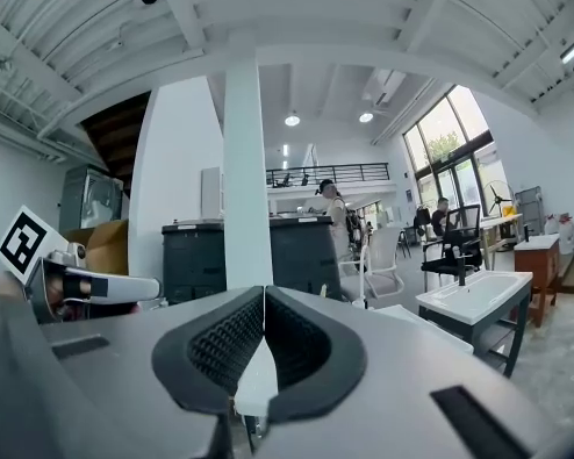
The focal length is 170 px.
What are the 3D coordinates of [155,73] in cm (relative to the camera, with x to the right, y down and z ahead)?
(-110.4, -129.8, 88.7)

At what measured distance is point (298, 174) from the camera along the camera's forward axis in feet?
22.063

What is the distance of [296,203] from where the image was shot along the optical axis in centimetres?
678.7

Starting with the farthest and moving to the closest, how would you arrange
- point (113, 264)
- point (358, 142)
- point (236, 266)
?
1. point (358, 142)
2. point (113, 264)
3. point (236, 266)

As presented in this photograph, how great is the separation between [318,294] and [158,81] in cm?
220.1

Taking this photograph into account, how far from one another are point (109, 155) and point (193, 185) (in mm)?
1477

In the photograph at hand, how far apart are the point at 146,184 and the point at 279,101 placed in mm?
5980

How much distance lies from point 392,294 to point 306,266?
787mm

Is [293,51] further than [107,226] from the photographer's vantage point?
Yes

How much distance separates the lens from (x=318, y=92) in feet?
15.920

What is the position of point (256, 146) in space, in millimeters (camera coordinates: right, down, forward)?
(-154, -422, 826)

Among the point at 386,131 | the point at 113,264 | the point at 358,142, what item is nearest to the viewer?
the point at 113,264

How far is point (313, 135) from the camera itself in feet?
20.929

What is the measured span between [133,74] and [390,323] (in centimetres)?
205.1

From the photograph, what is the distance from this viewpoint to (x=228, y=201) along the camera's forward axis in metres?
0.799

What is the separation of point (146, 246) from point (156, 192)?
0.462 metres

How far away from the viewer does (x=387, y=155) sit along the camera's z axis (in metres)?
6.428

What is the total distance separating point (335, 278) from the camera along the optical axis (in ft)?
3.972

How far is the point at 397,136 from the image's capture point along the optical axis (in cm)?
553.6

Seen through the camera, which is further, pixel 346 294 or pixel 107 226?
pixel 346 294

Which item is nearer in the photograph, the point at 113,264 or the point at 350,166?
the point at 113,264

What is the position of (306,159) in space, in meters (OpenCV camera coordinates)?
(0.810, -2.775, 6.693)

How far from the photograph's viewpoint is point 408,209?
5.913 m
